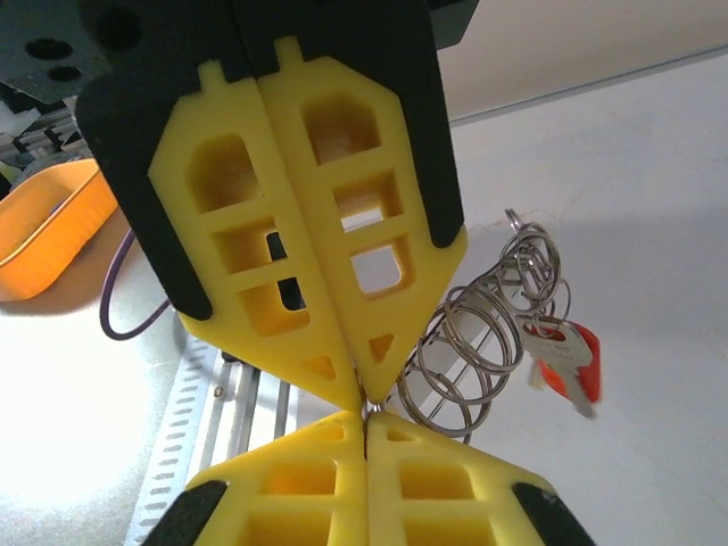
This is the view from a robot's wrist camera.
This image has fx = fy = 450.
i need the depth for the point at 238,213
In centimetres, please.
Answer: Maybe 6.8 cm.
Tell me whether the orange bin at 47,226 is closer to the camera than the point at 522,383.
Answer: no
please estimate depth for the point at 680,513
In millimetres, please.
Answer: About 242 mm.
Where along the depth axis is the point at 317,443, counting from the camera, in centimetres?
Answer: Depth: 7.6 cm.
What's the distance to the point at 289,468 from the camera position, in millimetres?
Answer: Estimated at 72 mm.
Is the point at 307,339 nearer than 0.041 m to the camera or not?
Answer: no
